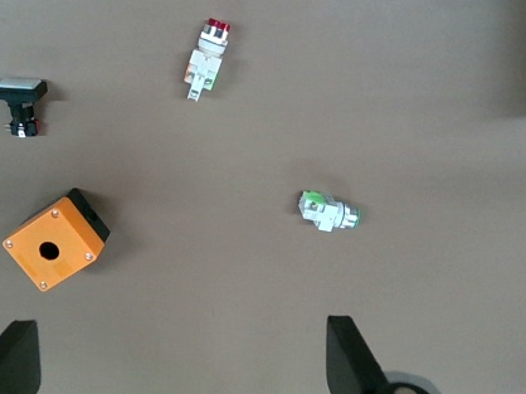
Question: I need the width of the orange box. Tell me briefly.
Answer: 0.097 m

